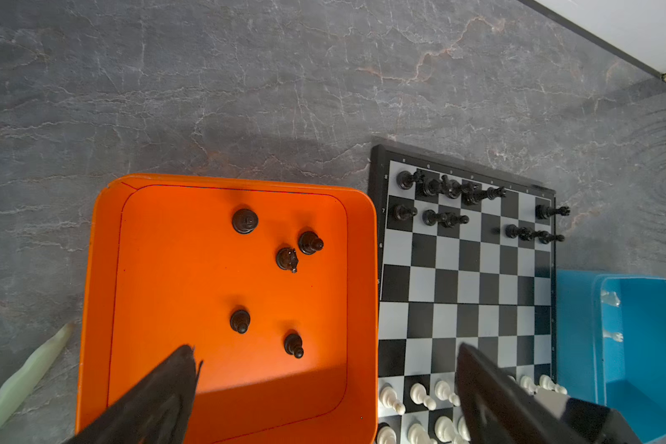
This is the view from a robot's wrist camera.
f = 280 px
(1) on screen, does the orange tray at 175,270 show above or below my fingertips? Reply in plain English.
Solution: The orange tray at 175,270 appears above the fingertips in the image.
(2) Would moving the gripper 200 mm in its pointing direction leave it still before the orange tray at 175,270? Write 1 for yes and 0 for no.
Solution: 0
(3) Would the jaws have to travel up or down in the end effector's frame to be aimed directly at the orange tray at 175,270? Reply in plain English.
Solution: For pointing at the orange tray at 175,270, the required vertical shift in the gripper's own frame is down.
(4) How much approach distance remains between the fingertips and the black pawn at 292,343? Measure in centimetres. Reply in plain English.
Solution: Along the gripper's pointing direction, the black pawn at 292,343 lies ahead of the fingertips by 9.9 cm.
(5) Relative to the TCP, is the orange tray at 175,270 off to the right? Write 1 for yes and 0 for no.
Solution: 0
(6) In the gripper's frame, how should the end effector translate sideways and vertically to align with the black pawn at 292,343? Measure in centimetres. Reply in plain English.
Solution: The alignment correction needed for the black pawn at 292,343 in the end effector's frame is 2.8 cm left and 12.0 cm down.
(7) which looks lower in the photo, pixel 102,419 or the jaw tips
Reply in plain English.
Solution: Pixel 102,419 is lower in the photo.
